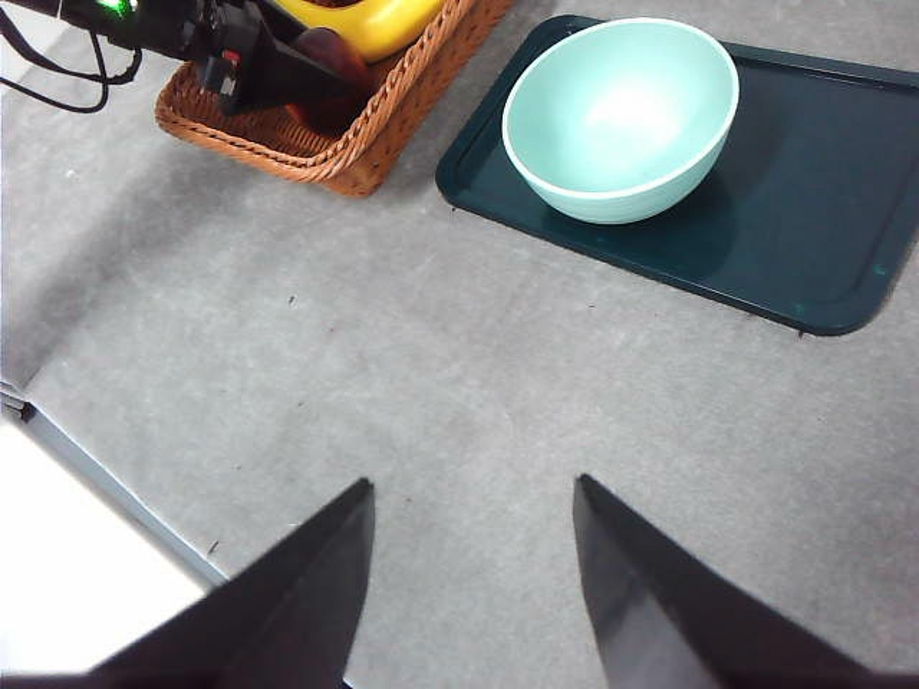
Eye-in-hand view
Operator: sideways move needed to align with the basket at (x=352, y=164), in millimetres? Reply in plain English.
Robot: The horizontal offset in the image from the tool tip to the basket at (x=352, y=164) is 71 millimetres left.
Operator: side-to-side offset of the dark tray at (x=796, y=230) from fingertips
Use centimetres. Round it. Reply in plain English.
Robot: Taken left-right from the claw, the dark tray at (x=796, y=230) is located 17 centimetres right.
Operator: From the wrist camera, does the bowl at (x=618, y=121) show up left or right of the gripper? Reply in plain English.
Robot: For alignment with the bowl at (x=618, y=121), the direction of travel is right.
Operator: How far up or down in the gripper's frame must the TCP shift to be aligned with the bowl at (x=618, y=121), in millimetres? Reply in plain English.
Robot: In gripper coordinates, the vertical correction needed to align with the bowl at (x=618, y=121) is 55 millimetres up.
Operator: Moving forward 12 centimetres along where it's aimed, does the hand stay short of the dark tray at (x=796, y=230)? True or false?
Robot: True
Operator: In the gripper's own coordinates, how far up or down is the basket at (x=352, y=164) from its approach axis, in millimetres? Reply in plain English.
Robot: The gripper's vertical error to the basket at (x=352, y=164), expressed in its own frame, is 31 millimetres up.
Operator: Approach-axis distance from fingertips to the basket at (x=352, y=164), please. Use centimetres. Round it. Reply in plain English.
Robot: The forward offset of the basket at (x=352, y=164) from the gripper's fingertips along the gripper's pointing direction is 30 centimetres.
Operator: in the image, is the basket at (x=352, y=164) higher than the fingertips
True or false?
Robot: True.
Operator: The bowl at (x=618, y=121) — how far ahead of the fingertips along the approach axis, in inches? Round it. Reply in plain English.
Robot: To be level with the bowl at (x=618, y=121), the gripper must still advance 12 inches.
